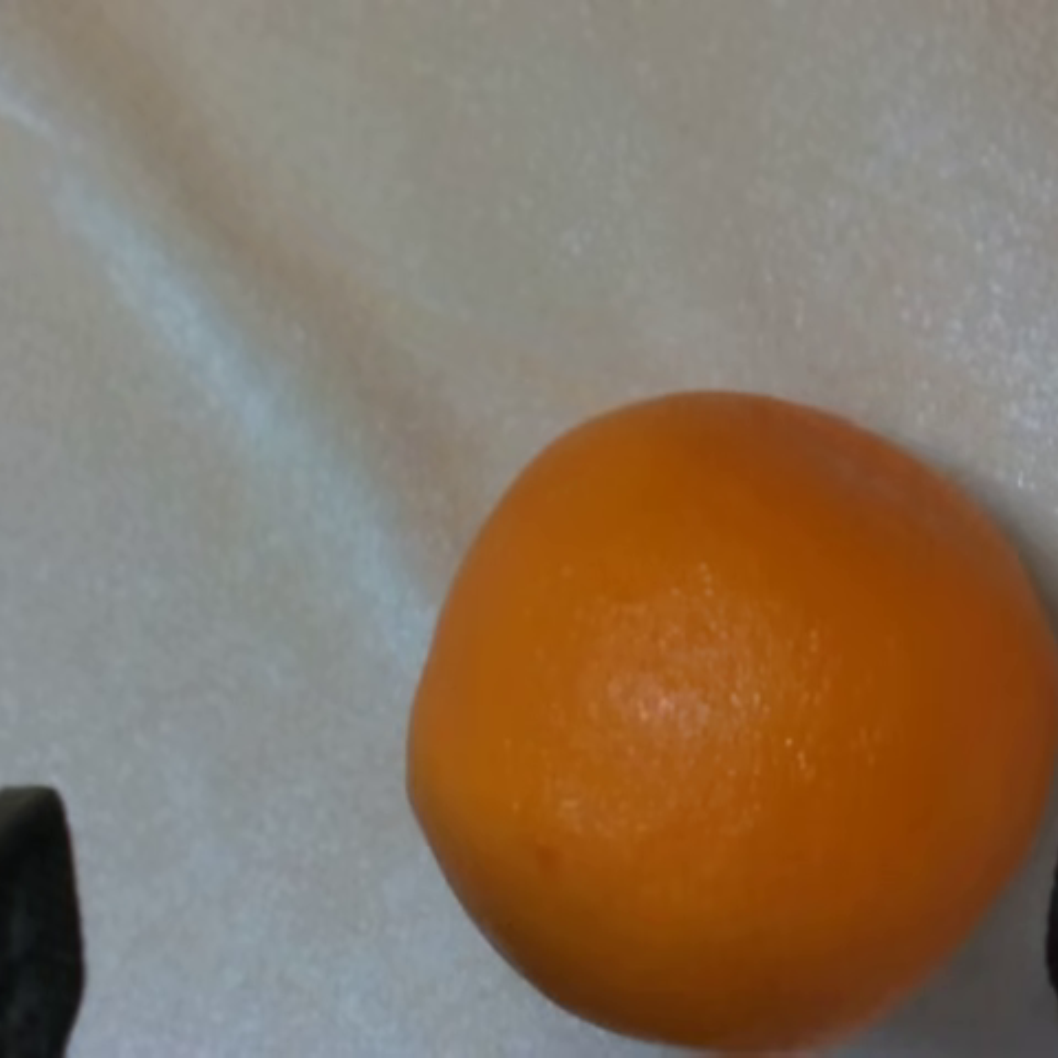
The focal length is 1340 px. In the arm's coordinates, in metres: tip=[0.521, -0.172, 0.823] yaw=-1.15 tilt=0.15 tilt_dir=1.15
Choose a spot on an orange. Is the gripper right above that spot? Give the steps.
Orange: at (732, 743)
Going straight down, the gripper lands at: (566, 765)
Gap right in the image ≈ 0.016 m
Gap up in the image ≈ 0.005 m
Image right, in the arm's axes = (cos(yaw), sin(yaw)) = (cos(-1.15), sin(-1.15)) = (0.408, -0.913)
Image up, in the arm's axes = (-sin(yaw), cos(yaw)) = (0.913, 0.408)
Move = gap right · image right + gap up · image up = 0.016 · (0.408, -0.913) + 0.005 · (0.913, 0.408) = (0.011, -0.013) m
New position = tip + move = (0.521, -0.172) + (0.011, -0.013) = (0.532, -0.185) m
Length of the move = √(0.011² + (-0.013)²) = 0.017 m
Lined up (within 0.02 m)? 0.017 < 0.02, so yes
